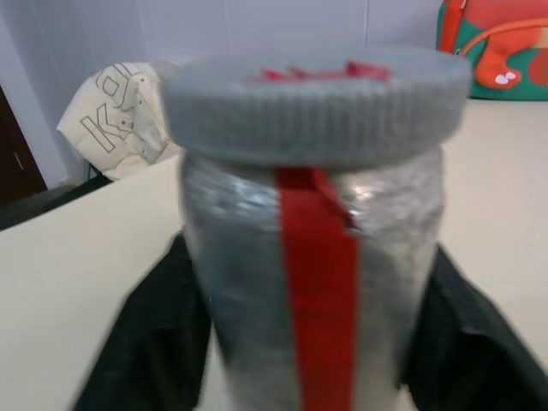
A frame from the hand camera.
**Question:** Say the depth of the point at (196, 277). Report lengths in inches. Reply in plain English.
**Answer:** The point at (196, 277) sits 3 inches from the camera.

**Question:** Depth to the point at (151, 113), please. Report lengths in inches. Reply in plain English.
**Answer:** Seen from the camera, the point at (151, 113) lies at a depth of 37 inches.

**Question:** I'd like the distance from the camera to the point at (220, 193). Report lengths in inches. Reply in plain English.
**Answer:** Relative to the camera, the point at (220, 193) sits at a depth of 2 inches.

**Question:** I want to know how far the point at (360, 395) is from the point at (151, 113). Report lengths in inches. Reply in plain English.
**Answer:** A straight line from the point at (360, 395) to the point at (151, 113) would be 39 inches long.

